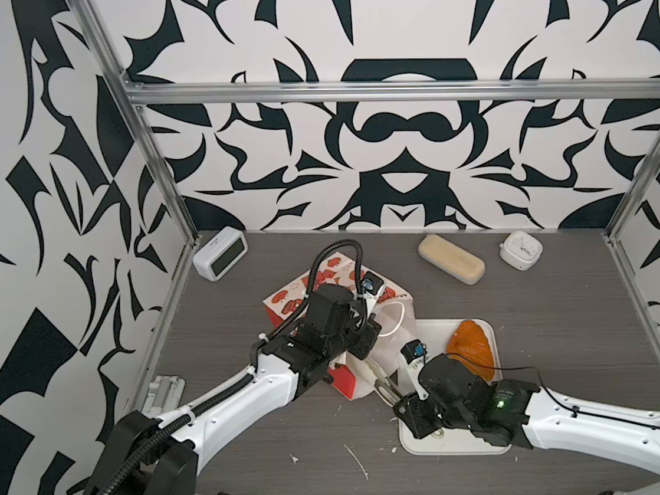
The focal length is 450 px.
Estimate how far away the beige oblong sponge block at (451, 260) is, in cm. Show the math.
Edges: (419, 241), (483, 278)
Physical size ≈ 18.9 cm
Size in pixels = √((483 − 419)² + (278 − 241)²) = 74 px
Distance = focal length × physical size / size in pixels = 450 × 18.9 / 74 = 114.9 cm
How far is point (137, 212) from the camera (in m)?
1.040
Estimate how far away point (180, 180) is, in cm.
114.4
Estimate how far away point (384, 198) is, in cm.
117.5
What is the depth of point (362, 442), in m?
0.871
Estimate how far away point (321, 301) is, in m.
0.641
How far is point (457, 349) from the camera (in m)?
0.965
